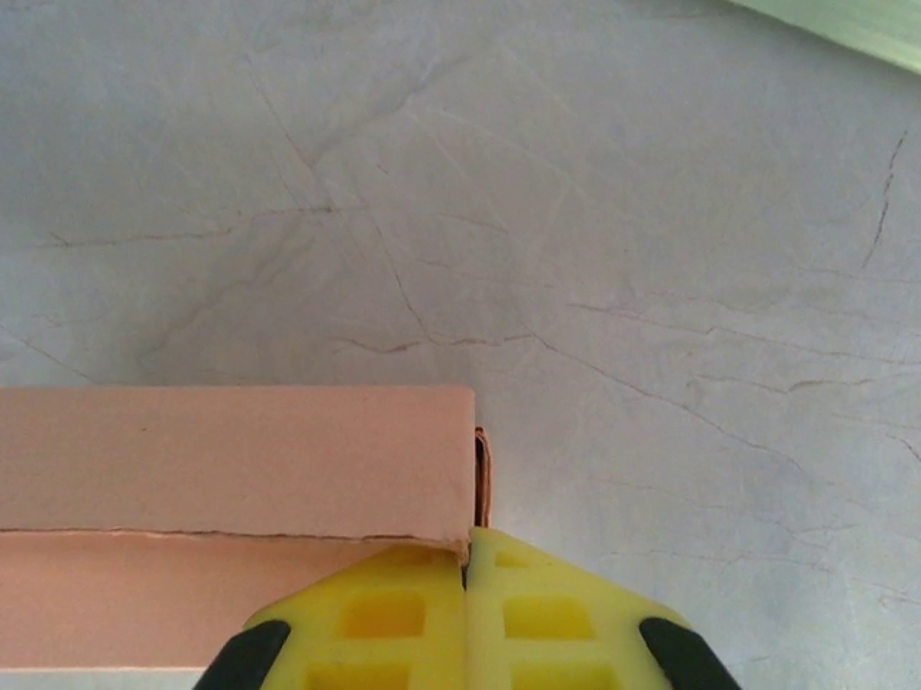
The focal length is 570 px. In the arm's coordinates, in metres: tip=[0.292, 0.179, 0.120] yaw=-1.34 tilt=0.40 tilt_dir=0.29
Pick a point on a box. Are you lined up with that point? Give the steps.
Box: at (164, 511)
Going straight down, the gripper lands at: (469, 429)
Error right in the picture ≈ -0.046 m
Error up in the picture ≈ 0.012 m, ignoring height (the point only appears below the landing spot because of the viewpoint)
Picture right, in the arm's axes = (cos(yaw), sin(yaw)) = (cos(-1.34), sin(-1.34)) = (0.229, -0.973)
Picture up, in the arm's axes = (-sin(yaw), cos(yaw)) = (0.973, 0.229)
Move = error right * picture right + error up * picture up = -0.046 * (0.229, -0.973) + 0.012 * (0.973, 0.229) = (0.001, 0.048) m
Target = tip + move = (0.292, 0.179) + (0.001, 0.048) = (0.293, 0.227) m
Distance to move = sqrt(0.001^2 + 0.048^2) = 0.048 m
Lined up (within 0.02 m)? 0.048 >= 0.02, so no
